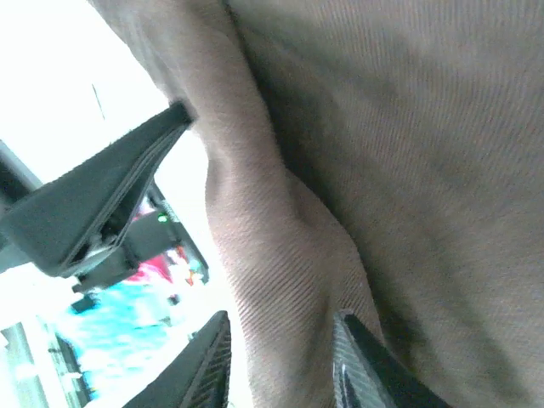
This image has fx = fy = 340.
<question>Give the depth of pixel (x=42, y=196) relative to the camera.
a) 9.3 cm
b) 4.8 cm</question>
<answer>a</answer>
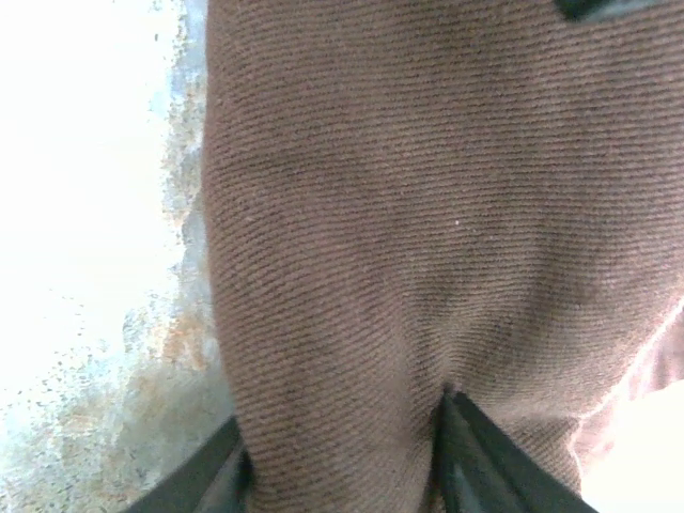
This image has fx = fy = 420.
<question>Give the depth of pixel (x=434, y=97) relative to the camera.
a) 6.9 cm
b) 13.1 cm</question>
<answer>a</answer>
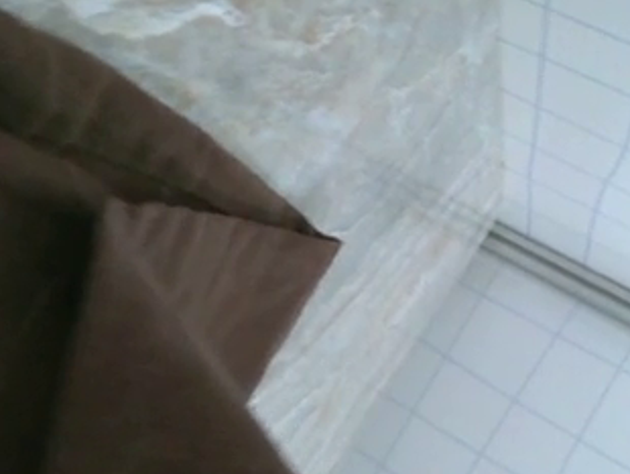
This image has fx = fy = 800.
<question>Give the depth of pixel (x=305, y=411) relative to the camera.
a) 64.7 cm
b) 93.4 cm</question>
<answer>a</answer>
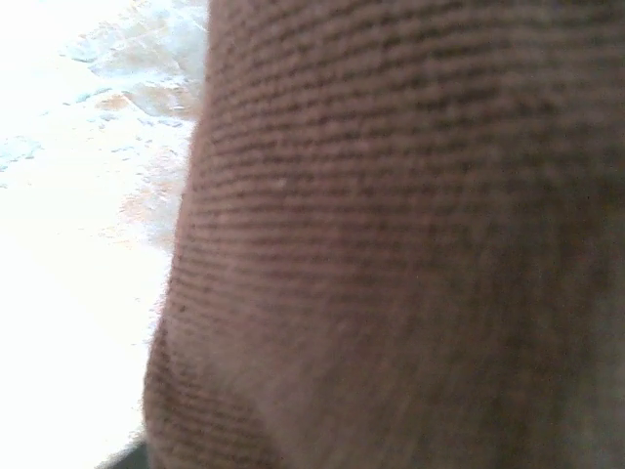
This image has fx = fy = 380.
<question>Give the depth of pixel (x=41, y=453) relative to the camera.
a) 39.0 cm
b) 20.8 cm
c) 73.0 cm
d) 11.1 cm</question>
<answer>d</answer>
